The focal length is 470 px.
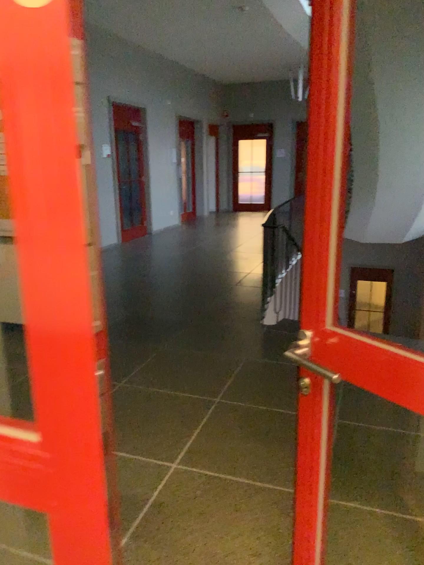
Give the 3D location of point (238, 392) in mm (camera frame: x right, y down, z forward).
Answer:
(176, 749, 3012)

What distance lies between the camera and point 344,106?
0.95m

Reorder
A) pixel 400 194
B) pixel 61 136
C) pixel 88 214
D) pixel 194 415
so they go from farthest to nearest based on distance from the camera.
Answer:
pixel 194 415 > pixel 400 194 > pixel 88 214 > pixel 61 136

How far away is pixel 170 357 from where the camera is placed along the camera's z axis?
355cm

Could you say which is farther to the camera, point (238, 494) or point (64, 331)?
point (238, 494)

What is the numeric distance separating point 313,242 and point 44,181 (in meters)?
0.66

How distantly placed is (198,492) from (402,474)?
962 millimetres

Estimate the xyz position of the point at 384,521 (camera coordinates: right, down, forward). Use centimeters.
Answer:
(71, 101, 193)

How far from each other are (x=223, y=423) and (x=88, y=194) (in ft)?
7.54

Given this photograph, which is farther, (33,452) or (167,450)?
(167,450)

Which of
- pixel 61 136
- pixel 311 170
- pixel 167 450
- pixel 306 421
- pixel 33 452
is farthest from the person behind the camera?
pixel 167 450

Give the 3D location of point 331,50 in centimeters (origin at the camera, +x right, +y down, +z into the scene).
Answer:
(23, -44, 91)

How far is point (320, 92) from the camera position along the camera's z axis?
0.92 meters

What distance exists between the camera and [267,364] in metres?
3.46

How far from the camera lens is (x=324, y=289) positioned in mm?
1015

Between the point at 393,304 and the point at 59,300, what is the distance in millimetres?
1730

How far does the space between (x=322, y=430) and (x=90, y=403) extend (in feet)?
2.42

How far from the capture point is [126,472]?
7.18ft

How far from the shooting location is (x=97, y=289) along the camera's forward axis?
0.54m

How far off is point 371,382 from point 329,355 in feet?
0.32

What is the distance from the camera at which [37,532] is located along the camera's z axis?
182 centimetres

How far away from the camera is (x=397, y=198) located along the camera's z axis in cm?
183

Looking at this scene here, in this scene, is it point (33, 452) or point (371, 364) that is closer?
point (33, 452)
